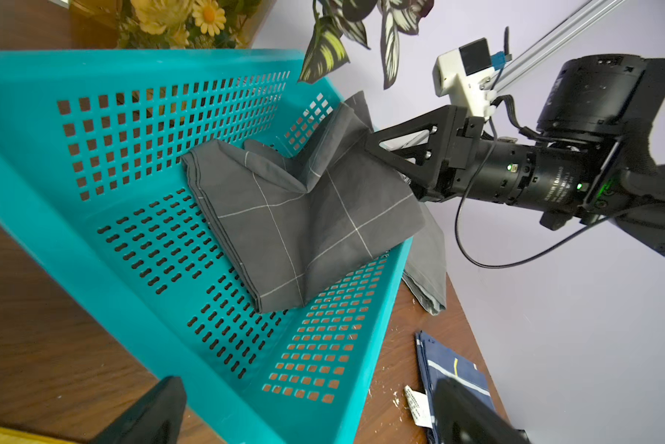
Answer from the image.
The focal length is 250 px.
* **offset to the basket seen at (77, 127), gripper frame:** 14.3 centimetres to the left, then 7.2 centimetres up, then 10.1 centimetres forward
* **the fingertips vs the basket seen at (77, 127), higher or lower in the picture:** Lower
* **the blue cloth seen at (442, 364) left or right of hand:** Right
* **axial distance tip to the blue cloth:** 21.1 centimetres
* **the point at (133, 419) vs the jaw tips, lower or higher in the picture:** Lower
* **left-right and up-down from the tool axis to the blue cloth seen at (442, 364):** 22.1 centimetres to the right, then 28.6 centimetres down
